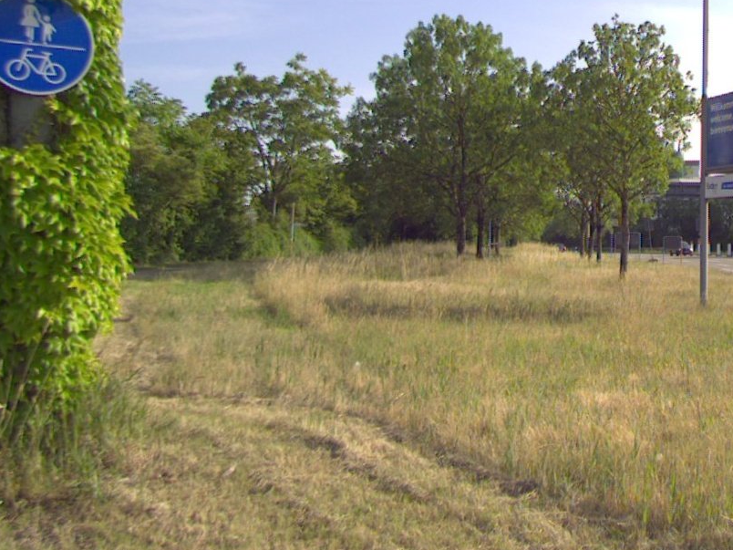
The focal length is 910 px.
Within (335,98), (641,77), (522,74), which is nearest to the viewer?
(641,77)

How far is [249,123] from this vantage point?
56443 millimetres

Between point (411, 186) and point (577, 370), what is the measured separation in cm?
3547

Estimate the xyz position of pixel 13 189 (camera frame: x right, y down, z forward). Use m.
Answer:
(-11.48, -2.78, 32.82)

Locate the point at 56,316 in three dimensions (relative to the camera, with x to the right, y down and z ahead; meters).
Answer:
(-5.01, 0.63, 16.33)

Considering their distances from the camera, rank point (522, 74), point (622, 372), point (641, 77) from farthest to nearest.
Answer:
point (522, 74) → point (641, 77) → point (622, 372)

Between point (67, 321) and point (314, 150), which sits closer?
point (67, 321)

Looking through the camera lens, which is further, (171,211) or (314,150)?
(314,150)

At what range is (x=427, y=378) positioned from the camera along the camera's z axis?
806 cm

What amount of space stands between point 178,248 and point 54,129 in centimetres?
901

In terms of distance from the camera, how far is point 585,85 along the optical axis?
1199 inches

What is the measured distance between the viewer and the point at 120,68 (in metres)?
6.08

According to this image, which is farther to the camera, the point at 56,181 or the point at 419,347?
the point at 56,181

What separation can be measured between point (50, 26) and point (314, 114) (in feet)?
177

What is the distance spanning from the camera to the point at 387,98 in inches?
1451

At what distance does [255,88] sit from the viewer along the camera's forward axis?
188 feet

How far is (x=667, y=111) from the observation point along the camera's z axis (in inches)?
1233

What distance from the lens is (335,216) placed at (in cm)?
6596

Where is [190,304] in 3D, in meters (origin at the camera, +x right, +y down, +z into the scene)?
(-3.25, 0.52, 18.34)

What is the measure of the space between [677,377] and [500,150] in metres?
27.0

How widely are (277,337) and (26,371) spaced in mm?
3149

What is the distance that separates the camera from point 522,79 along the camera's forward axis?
34.7 meters

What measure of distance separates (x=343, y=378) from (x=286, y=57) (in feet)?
163
